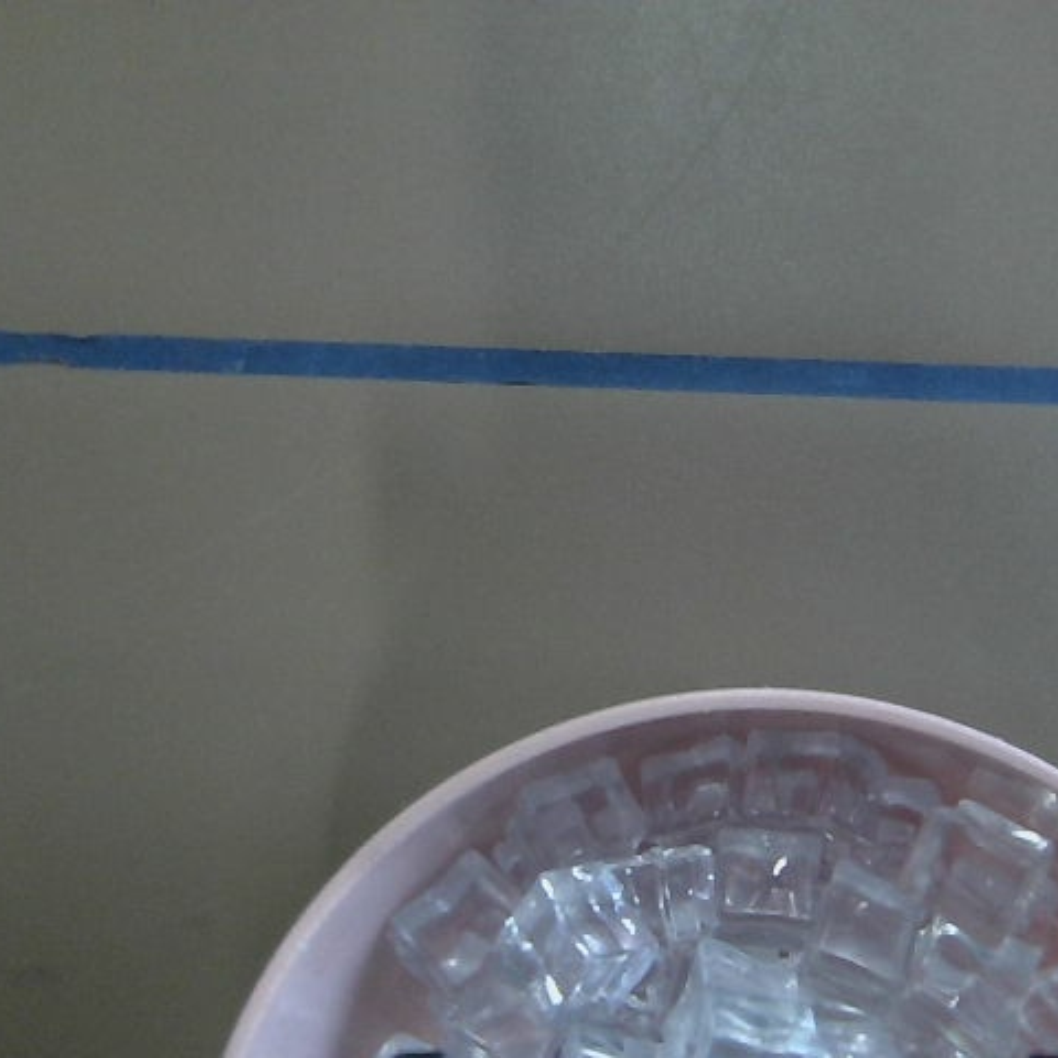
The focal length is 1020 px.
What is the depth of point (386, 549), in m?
0.280
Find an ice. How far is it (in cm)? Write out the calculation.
Position in the image: (444, 935)
Edge pixels: (406, 968), (508, 880)
Apparent size = √((508 − 406)² + (968 − 880)²) = 135 px
Actual size ≈ 3.0 cm
Distance from the camera = focal length × actual size ÷ apparent size = 1020 × 3.0 ÷ 135 = 22.7 cm
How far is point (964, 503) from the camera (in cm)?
27.6
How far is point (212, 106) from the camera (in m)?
0.287
